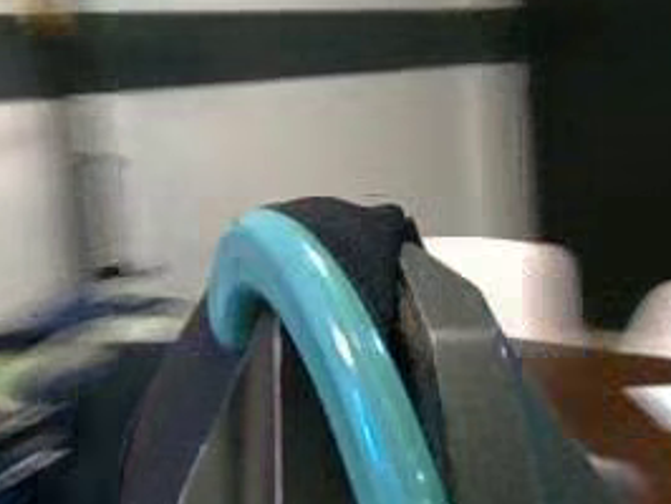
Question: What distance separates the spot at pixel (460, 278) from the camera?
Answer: approximately 98 millimeters

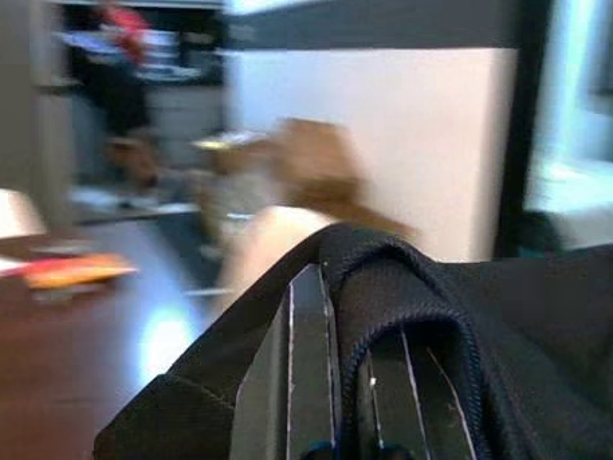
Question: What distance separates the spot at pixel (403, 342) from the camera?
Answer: approximately 80 millimeters

